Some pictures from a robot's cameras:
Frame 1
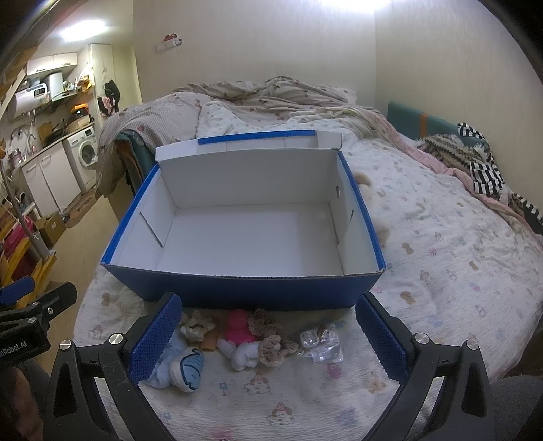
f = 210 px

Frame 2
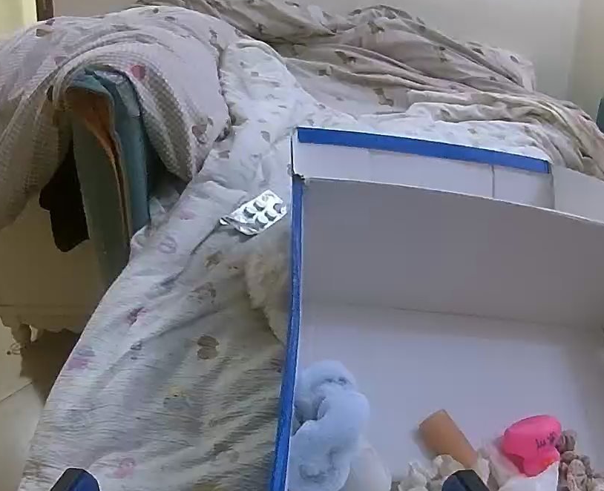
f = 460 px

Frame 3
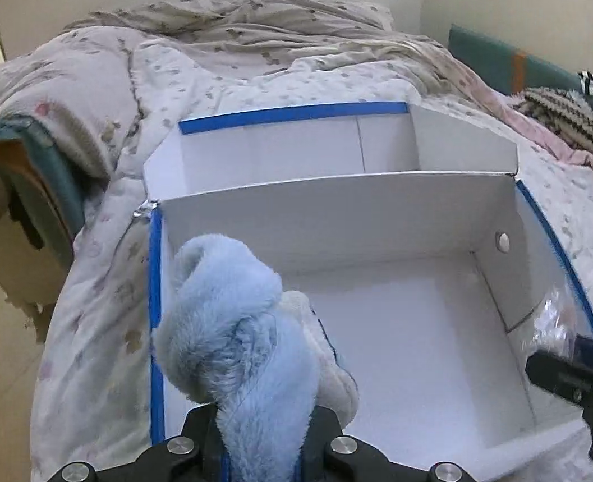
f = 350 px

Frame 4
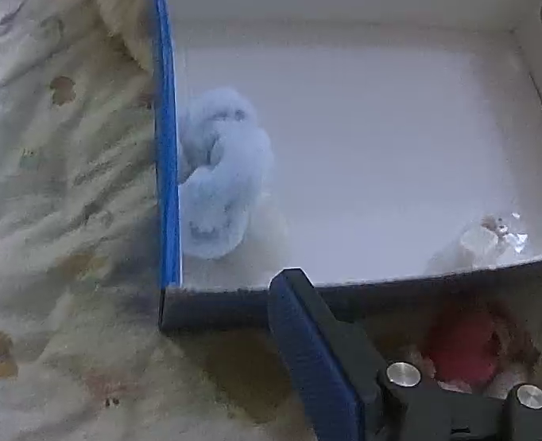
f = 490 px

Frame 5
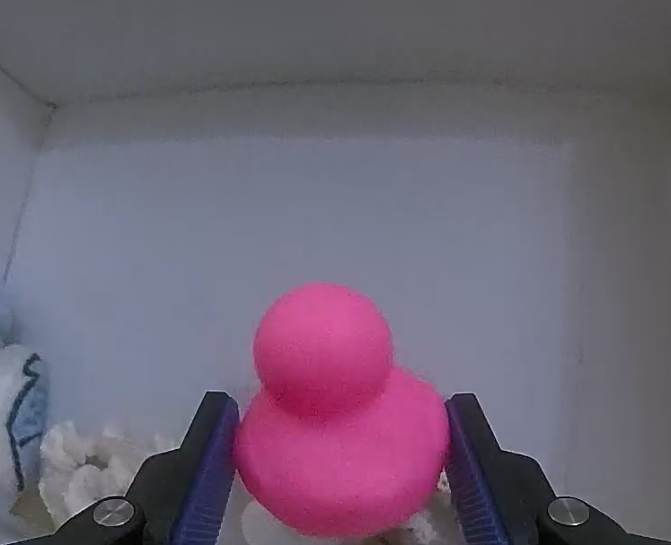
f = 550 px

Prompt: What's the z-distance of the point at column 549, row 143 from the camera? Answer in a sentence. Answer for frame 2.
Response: It's 41.5 inches away.

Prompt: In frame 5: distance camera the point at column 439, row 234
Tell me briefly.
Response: About 7.5 inches from the camera.

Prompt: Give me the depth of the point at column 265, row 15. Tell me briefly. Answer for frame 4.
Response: Roughly 13.6 inches from the viewpoint.

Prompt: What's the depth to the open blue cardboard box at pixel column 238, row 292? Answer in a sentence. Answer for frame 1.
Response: It's about 8.7 inches away.

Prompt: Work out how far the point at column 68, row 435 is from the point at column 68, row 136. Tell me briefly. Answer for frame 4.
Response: 7.7 inches

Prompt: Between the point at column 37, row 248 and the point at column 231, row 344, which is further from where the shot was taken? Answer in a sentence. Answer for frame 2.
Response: I think the point at column 37, row 248.

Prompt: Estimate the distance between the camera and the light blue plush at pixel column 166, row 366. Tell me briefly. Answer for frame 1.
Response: 7.4 inches or so.

